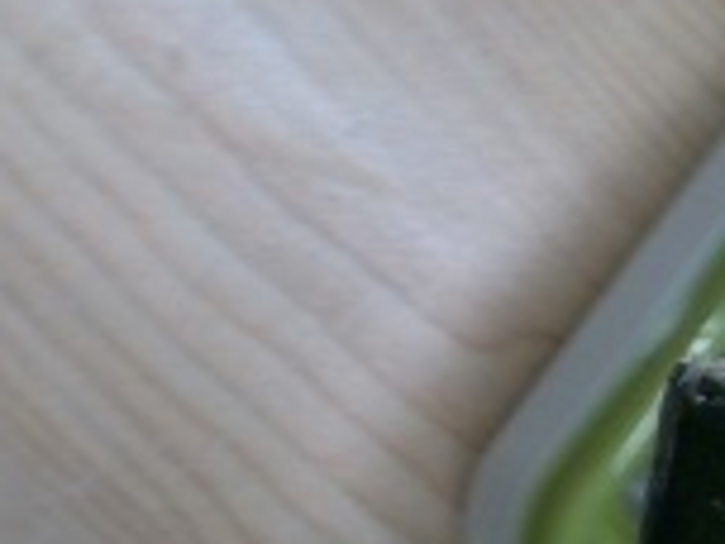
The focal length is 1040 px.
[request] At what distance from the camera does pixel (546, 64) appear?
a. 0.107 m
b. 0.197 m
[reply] b
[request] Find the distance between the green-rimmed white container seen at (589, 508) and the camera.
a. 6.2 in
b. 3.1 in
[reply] a
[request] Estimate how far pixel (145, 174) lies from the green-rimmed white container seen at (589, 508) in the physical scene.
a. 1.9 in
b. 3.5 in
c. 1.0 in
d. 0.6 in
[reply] b
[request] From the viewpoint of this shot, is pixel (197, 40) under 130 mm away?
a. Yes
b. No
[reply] b
